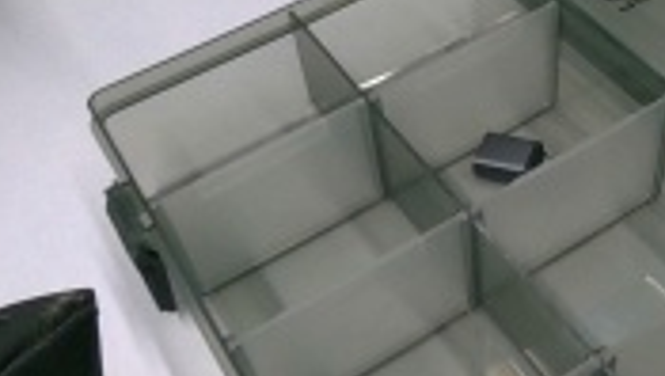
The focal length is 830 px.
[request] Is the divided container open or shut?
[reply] It is open, with its compartments exposed.
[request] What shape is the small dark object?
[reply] A small rectangular block
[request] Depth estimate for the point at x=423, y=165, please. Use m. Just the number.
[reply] 0.207
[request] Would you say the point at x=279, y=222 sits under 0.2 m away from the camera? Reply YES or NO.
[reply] NO
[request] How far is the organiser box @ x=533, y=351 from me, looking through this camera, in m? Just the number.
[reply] 0.201
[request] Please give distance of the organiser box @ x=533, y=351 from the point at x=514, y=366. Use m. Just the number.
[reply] 0.010
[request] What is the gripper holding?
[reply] The gripper doesn't appear to be holding anything.
